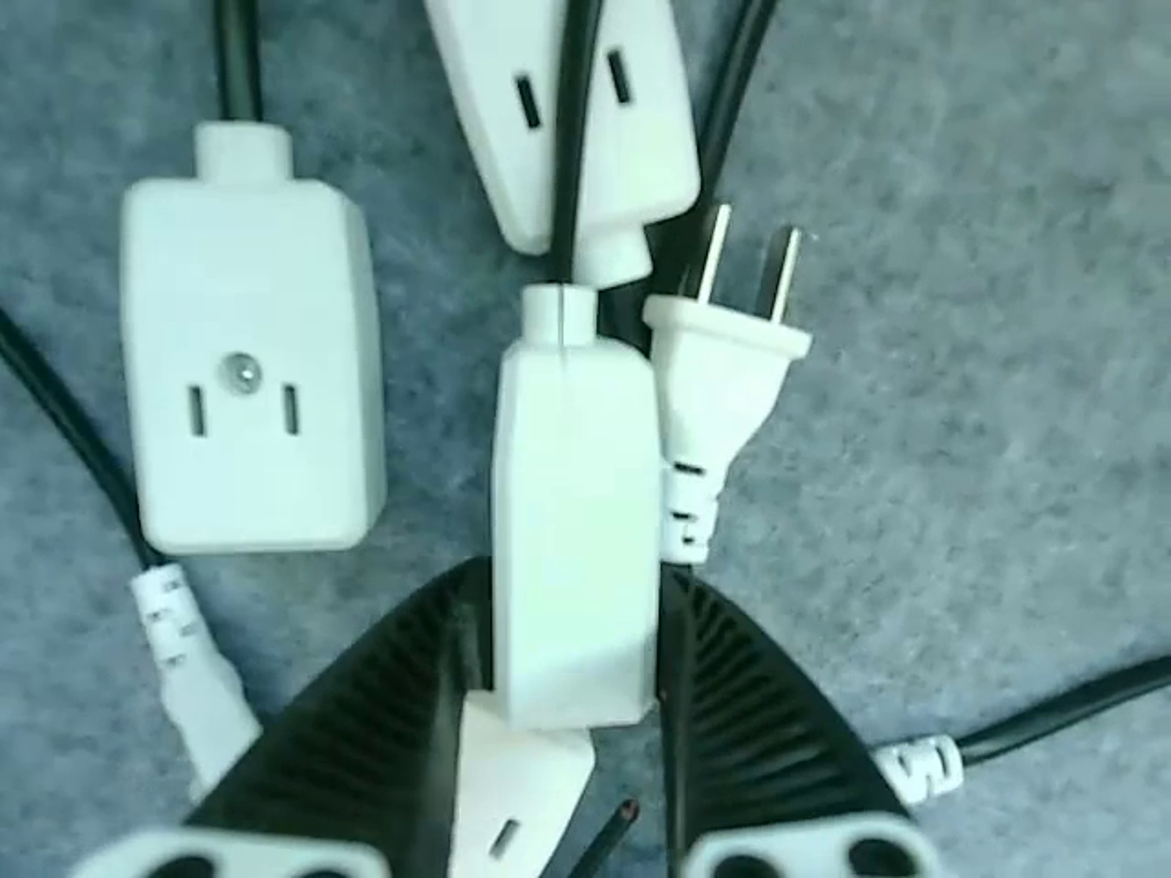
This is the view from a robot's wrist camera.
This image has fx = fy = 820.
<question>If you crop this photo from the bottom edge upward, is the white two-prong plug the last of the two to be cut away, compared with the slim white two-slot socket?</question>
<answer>no</answer>
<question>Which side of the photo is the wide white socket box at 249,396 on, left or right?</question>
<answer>left</answer>
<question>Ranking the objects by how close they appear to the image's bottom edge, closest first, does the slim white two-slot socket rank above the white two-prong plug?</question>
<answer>no</answer>
